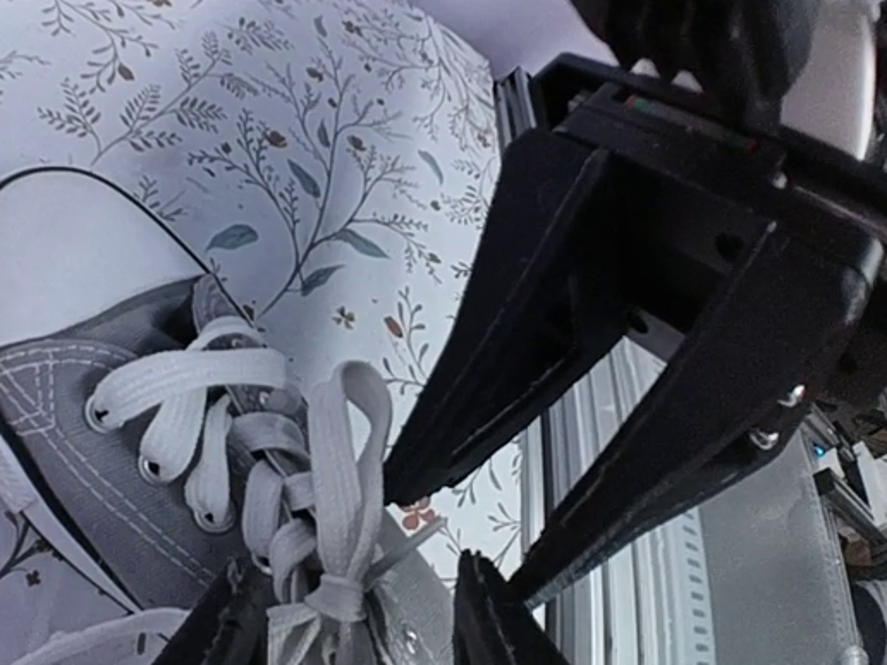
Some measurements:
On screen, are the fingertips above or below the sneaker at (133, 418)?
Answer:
below
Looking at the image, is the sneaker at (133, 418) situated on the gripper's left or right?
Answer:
left
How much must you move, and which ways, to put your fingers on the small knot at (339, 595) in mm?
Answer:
left: 4 millimetres, down: 3 millimetres, back: 1 millimetre
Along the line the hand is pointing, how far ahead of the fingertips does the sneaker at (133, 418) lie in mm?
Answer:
31 millimetres
